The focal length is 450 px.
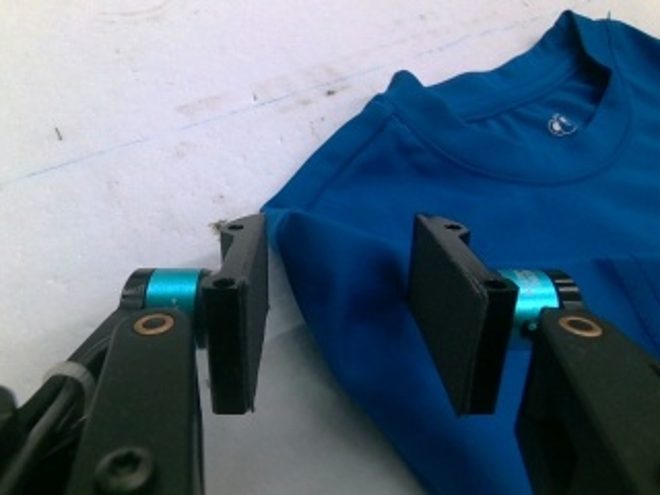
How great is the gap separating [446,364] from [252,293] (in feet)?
0.131

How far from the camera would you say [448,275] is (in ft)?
0.289

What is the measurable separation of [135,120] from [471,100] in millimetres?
129

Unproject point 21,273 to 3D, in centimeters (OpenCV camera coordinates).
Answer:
(-7.6, 0.6, 10.5)

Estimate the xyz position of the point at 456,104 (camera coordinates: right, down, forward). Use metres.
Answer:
(0.050, -0.057, 0.180)

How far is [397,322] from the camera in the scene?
0.107 metres

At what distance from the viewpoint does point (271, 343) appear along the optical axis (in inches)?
4.45

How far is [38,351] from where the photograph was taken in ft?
0.319

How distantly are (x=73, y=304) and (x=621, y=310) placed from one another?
16.0cm

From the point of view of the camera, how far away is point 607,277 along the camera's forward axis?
15.2cm

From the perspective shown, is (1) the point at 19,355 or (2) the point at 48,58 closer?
(1) the point at 19,355

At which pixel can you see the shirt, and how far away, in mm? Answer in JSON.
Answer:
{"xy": [524, 186], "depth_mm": 163}

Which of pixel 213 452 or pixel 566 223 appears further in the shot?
pixel 566 223

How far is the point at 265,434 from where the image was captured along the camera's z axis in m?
0.101

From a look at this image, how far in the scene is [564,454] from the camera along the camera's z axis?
0.216 feet

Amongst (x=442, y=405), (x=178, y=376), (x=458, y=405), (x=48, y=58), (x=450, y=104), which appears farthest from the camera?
(x=450, y=104)

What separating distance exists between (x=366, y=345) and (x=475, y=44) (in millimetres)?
171

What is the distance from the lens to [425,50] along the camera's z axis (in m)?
0.202
